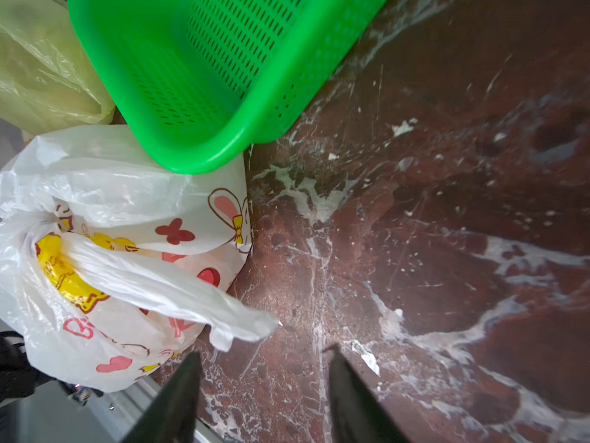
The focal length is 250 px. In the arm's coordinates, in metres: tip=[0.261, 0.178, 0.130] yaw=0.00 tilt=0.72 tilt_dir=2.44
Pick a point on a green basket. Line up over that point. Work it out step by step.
Green basket: pixel (214, 66)
Spot straight below the gripper: (351, 285)
Gap right in the picture ~ -0.138 m
Gap up in the picture ~ 0.193 m
Picture right, in the arm's axes = (cos(yaw), sin(yaw)) = (cos(0.00), sin(0.00)) = (1.000, 0.000)
Picture up, in the arm's axes = (-sin(yaw), cos(yaw)) = (0.000, 1.000)
Move = gap right * picture right + gap up * picture up = -0.138 * (1.000, 0.000) + 0.193 * (0.000, 1.000) = (-0.138, 0.193) m
New position = tip + move = (0.261, 0.178) + (-0.138, 0.193) = (0.123, 0.371) m
Length of the move = sqrt((-0.138)**2 + 0.193**2) = 0.237 m
Lined up before the move (within 0.02 m)? 0.237 >= 0.02, so no
